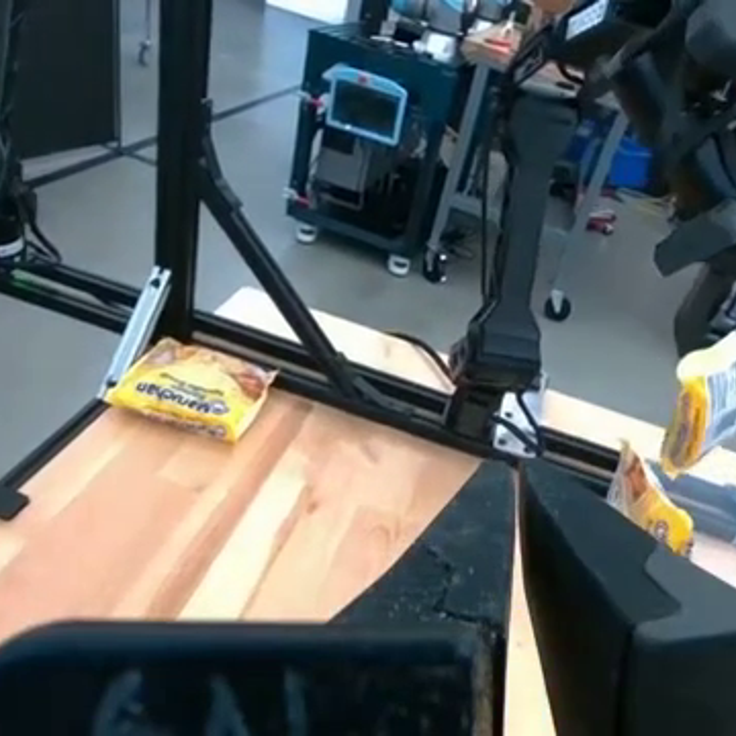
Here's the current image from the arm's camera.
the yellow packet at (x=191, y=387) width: 137mm
